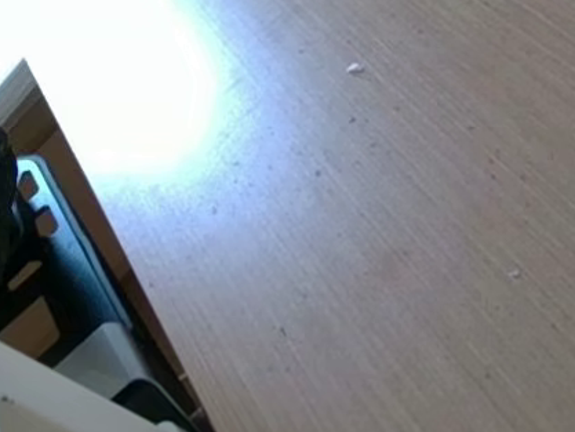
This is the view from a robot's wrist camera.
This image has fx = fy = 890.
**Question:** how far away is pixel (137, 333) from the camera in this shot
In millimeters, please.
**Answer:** About 588 millimeters.

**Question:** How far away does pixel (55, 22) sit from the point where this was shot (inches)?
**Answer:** About 31.5 inches.

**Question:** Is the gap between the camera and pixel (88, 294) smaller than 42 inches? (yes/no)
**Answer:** Yes.

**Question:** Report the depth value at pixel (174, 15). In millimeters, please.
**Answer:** About 692 millimeters.

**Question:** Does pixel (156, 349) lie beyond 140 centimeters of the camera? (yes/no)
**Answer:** No.

